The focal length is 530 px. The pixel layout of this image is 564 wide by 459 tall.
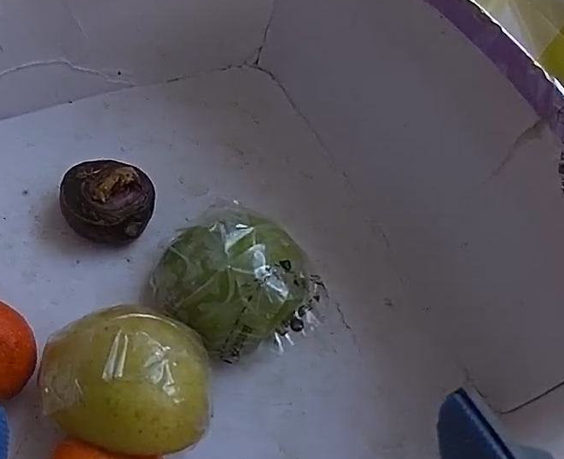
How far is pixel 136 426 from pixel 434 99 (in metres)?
0.18

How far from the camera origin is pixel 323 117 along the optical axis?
283 mm

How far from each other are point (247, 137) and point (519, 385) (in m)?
0.18

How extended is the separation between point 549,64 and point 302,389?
343 millimetres

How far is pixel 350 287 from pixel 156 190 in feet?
0.33

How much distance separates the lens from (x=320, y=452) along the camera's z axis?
19.5 cm

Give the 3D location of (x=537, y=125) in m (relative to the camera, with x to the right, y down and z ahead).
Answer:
(0.098, -0.040, 0.182)

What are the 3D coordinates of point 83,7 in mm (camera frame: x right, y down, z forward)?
(-93, -108, 225)

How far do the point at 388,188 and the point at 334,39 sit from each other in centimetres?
8.0

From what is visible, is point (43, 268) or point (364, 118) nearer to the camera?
point (43, 268)

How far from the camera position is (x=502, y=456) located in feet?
0.28

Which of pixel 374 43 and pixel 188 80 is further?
pixel 188 80

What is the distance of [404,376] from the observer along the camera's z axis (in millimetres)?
222

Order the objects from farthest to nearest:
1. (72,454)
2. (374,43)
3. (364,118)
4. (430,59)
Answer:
(364,118), (374,43), (430,59), (72,454)

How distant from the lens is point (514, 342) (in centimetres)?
20.4

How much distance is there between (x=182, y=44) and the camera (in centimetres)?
27.3

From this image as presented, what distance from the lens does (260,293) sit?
190mm

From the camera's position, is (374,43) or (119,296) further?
(374,43)

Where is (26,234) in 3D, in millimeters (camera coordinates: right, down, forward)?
(-113, 1, 214)

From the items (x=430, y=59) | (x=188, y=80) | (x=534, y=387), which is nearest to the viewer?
(x=534, y=387)

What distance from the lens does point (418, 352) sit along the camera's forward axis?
0.753 ft

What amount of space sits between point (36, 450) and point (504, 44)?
236 millimetres

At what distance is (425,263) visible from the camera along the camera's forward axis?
249 millimetres
